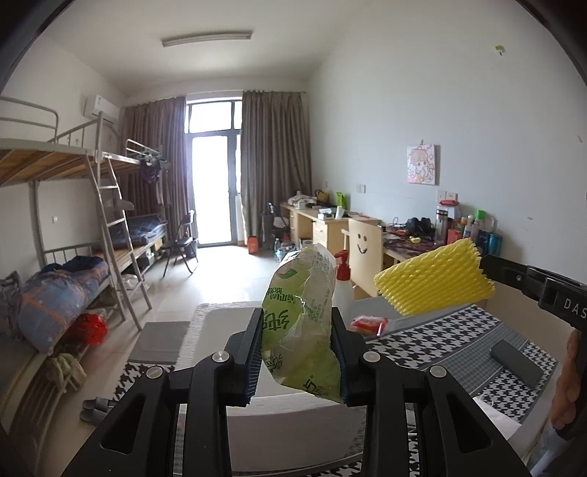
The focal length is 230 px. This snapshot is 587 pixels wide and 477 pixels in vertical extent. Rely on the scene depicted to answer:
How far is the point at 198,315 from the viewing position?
26.0cm

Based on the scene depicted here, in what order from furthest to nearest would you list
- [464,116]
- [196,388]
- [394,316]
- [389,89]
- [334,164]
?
1. [334,164]
2. [389,89]
3. [464,116]
4. [394,316]
5. [196,388]

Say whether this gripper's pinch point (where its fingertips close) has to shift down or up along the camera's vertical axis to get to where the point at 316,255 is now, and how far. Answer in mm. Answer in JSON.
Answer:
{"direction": "up", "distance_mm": 35}

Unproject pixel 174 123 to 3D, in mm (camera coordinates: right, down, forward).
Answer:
(-1987, -2173, 2865)

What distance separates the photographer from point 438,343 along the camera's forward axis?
0.401 metres

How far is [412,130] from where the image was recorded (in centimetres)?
139.7

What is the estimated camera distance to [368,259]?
4.125 ft

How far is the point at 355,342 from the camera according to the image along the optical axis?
8.8 cm

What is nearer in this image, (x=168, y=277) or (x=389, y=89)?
(x=389, y=89)

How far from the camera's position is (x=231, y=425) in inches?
5.28

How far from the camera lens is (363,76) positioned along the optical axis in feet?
5.800

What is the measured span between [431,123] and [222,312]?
1.729 meters

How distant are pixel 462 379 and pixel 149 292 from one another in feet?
8.873

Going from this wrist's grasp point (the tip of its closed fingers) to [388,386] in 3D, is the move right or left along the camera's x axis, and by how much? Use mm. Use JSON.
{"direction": "right", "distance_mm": 31}

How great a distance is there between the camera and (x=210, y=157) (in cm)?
336.2

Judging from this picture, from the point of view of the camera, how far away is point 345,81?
2127mm

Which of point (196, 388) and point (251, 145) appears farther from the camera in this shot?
point (251, 145)

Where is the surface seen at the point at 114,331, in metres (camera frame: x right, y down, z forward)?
(-1.537, 0.647, 1.386)

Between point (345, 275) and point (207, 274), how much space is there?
8.514ft

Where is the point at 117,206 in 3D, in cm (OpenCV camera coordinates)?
(-153.0, -42.0, 147.2)

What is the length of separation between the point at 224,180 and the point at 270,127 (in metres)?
1.185

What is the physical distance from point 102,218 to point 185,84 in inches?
120.85

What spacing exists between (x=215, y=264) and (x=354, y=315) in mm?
2783

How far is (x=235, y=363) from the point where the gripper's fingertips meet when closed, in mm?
59

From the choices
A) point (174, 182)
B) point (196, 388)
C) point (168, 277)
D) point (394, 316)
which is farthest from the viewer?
point (174, 182)

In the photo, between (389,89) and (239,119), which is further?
(239,119)

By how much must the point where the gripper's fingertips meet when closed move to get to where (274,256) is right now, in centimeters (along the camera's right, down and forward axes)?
(-30.3, -2.3, 320.5)
